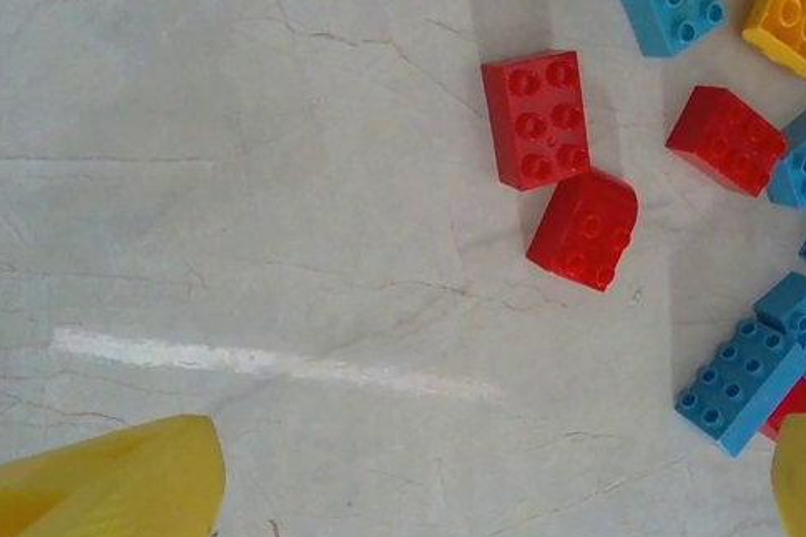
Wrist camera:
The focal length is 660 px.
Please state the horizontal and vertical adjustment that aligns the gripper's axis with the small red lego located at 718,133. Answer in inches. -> right 4 inches, down 1 inch
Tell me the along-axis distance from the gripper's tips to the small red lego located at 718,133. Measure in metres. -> 0.20 metres
